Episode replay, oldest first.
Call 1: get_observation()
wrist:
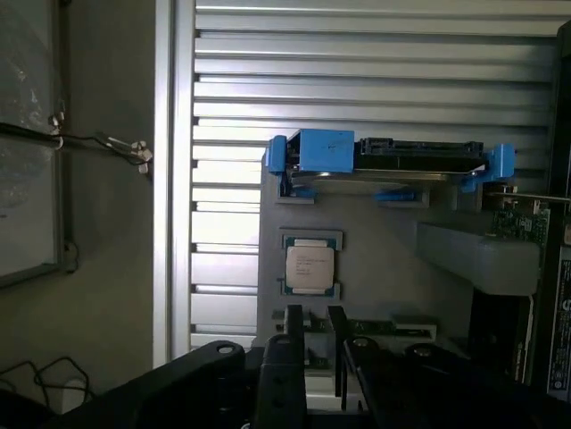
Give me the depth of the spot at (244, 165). 0.330 metres
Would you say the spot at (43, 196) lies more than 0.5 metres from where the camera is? yes
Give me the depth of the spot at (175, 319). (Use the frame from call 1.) 0.342 metres
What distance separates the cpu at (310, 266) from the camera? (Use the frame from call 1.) 0.312 metres
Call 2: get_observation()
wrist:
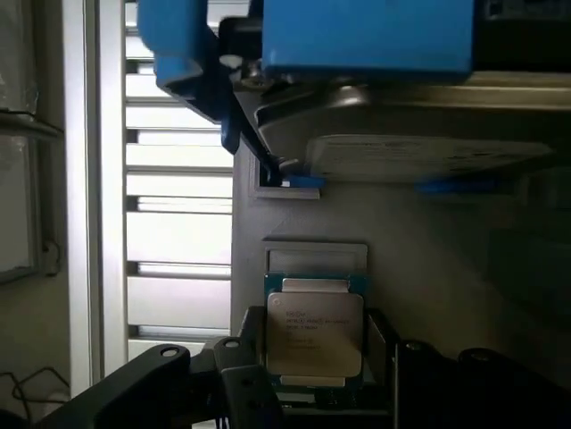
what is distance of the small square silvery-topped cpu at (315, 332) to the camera 0.137 metres
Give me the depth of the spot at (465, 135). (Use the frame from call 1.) 0.322 metres
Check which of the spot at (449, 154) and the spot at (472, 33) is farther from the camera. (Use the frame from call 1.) the spot at (472, 33)
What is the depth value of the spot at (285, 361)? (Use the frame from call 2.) 0.138 metres
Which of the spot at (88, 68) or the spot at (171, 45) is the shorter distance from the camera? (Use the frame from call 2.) the spot at (171, 45)
